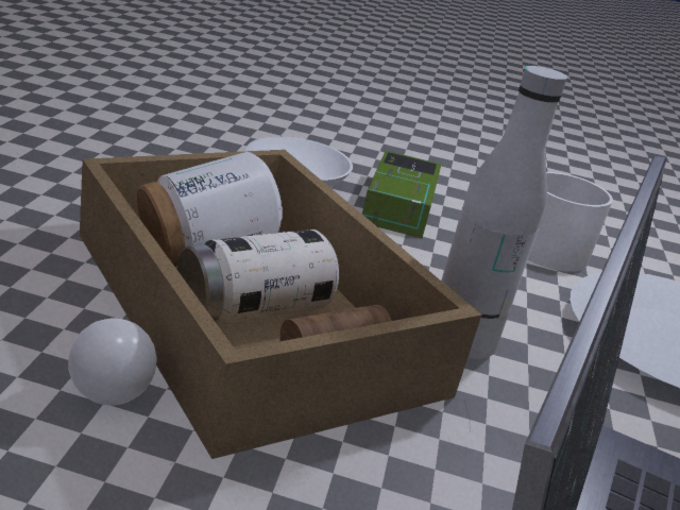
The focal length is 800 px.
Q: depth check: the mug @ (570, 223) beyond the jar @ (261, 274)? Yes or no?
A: Yes.
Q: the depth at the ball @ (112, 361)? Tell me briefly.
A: Around 49.3 centimetres.
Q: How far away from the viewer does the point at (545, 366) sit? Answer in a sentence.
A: The depth is 67.0 centimetres.
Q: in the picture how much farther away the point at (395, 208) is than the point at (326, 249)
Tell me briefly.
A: By about 19.7 centimetres.
